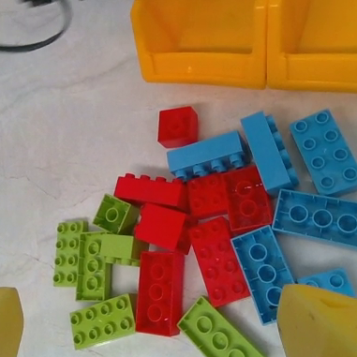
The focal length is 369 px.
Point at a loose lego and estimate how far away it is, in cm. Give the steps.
Pixel: (216, 250)
Edge pixels: (206, 221), (231, 303)
Span in pixels = √((231 - 206)² + (303 - 221)²) = 86 px
Actual span ≈ 6.4 cm
Distance = focal length × actual span / span in pixels = 369 × 6.4 / 86 = 27.5 cm
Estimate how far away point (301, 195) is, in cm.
26.9
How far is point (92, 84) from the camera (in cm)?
43.3
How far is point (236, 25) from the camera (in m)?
0.362
